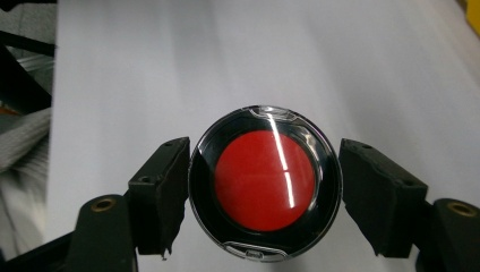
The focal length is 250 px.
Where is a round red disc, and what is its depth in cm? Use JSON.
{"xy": [264, 170], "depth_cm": 8.5}
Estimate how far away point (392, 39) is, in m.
0.195
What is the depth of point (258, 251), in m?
0.078
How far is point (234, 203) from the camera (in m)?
0.083
